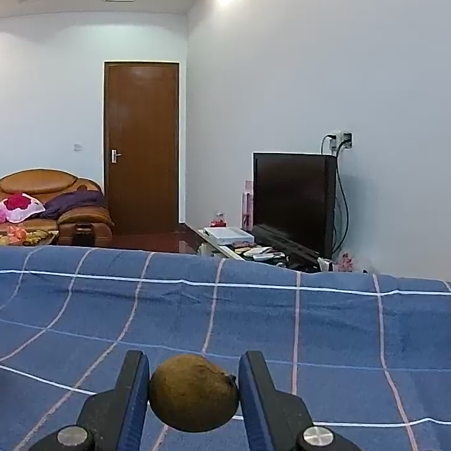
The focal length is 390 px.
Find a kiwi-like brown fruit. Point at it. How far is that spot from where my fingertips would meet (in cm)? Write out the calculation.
Where the fingertips would meet: pixel (193, 368), depth ≈ 12.9 cm
Kiwi-like brown fruit: pixel (194, 395), depth ≈ 10.9 cm
Forward = object depth - fingertip depth = 10.9 - 12.9 = -2.0 cm
Right of the fingertips ≈ 0.0 cm
Down from the fingertips ≈ 0.3 cm
Total distance = sqrt(forward^2 + right^2 + down^2) = sqrt((-2.0)^2 + 0.0^2 + 0.3^2) = 2.0 cm
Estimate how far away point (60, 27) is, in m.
3.738
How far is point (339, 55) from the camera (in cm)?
152.7
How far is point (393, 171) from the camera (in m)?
1.321
